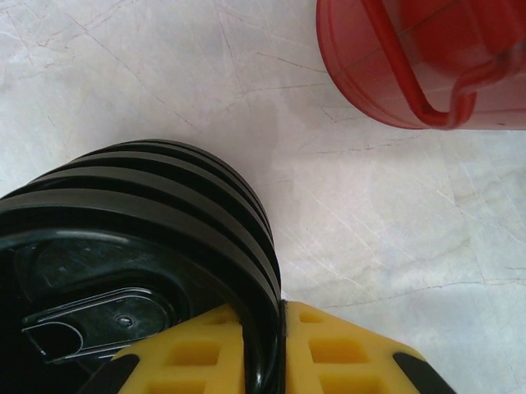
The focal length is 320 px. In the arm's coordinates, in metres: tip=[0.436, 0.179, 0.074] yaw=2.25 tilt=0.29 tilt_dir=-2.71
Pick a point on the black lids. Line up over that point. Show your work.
Black lids: pixel (163, 213)
Where the gripper would land: (264, 319)
Gap right in the image: about -0.024 m
Gap up in the image: about 0.036 m
Image right, in the arm's axes = (cos(yaw), sin(yaw)) = (cos(2.25), sin(2.25)) = (-0.628, 0.778)
Image up, in the arm's axes = (-sin(yaw), cos(yaw)) = (-0.778, -0.628)
Move = gap right * image right + gap up * image up = -0.024 * (-0.628, 0.778) + 0.036 * (-0.778, -0.628) = (-0.013, -0.041) m
Target = tip + move = (0.436, 0.179) + (-0.013, -0.041) = (0.423, 0.138) m
Length of the move = sqrt((-0.013)^2 + (-0.041)^2) = 0.043 m
Lined up before moving (within 0.02 m)? 0.043 >= 0.02, so no
